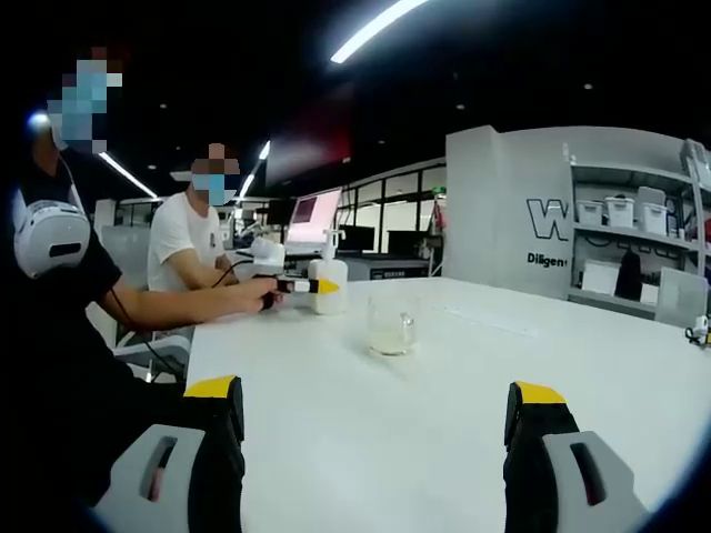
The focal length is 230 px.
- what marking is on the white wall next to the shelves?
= There's dark lettering on it, with a big outlined W and the start of a word reading "Diligen" below.
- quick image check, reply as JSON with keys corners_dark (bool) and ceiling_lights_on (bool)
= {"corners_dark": true, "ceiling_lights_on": true}
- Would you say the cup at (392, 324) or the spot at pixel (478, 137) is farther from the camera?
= spot at pixel (478, 137)
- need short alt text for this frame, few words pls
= Gripper view of people at a white table
